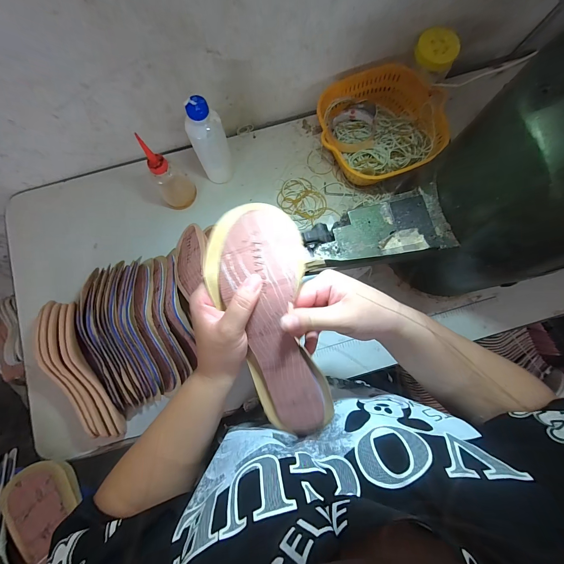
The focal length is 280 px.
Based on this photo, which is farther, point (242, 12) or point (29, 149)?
point (29, 149)

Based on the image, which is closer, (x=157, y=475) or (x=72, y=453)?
(x=157, y=475)

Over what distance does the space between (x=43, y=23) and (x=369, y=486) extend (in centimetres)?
57.1

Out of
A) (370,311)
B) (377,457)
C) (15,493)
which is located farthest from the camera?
(15,493)

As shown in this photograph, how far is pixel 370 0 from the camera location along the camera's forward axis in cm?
40.4

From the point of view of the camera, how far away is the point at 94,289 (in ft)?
1.50

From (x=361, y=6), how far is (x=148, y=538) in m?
0.70

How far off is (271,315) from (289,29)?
0.43 meters

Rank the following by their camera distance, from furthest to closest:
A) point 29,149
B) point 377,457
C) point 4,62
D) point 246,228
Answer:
point 29,149, point 4,62, point 246,228, point 377,457

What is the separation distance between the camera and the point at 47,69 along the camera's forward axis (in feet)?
1.19

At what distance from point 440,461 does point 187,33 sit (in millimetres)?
556

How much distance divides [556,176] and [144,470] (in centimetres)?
46.4

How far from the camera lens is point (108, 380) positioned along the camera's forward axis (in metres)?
0.46

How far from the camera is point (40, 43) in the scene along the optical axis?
33.3 centimetres

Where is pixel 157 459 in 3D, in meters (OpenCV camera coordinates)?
(-0.130, 0.185, 0.289)

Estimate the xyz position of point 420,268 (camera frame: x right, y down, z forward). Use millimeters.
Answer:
(237, -24, 475)

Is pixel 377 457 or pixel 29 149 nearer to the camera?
pixel 377 457

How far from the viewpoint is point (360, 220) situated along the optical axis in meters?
0.35

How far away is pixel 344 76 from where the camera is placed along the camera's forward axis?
19.58 inches

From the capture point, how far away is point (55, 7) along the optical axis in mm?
306

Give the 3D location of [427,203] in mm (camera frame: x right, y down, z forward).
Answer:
(185, -100, 351)

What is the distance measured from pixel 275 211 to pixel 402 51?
1.473 feet

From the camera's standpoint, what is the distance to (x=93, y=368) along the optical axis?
45.8 centimetres
